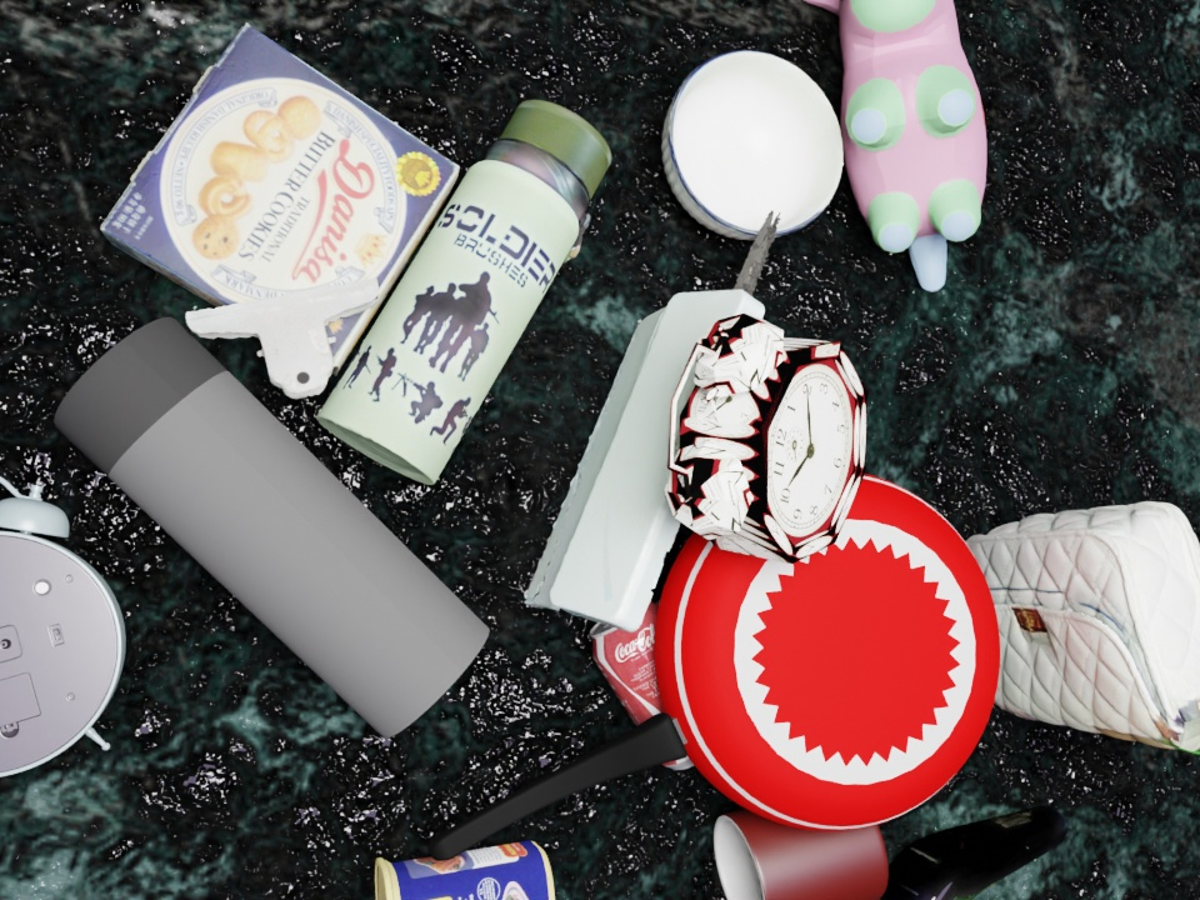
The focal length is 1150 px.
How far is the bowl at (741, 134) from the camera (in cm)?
73.8
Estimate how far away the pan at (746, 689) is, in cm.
64.7
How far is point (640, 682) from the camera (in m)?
0.669
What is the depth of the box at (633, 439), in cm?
65.9
